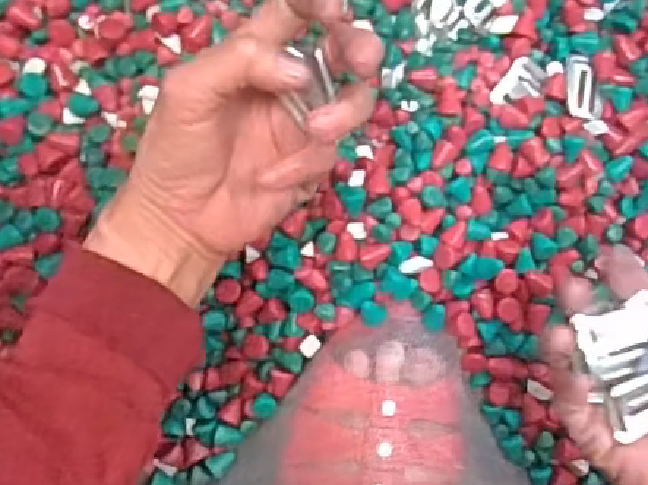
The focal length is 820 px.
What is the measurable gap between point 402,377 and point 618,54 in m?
0.220

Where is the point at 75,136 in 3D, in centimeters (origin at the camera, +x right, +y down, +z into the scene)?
(-13.2, -5.9, 49.5)

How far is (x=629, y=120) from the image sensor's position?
17.59 inches

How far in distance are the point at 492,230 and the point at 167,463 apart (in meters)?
0.229

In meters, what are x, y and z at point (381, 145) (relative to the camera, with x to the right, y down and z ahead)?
(0.035, -0.056, 0.479)

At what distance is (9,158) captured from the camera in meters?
0.492

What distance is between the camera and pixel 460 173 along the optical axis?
463mm

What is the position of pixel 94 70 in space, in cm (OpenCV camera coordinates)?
(-12.3, -9.7, 50.0)

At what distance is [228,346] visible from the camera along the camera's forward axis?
495 millimetres

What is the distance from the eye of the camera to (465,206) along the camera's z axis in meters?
0.465

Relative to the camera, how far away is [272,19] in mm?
371

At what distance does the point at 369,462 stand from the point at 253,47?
230 millimetres

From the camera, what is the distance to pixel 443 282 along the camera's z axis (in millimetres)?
456

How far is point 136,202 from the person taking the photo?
1.200 ft

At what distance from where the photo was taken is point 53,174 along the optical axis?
483 millimetres
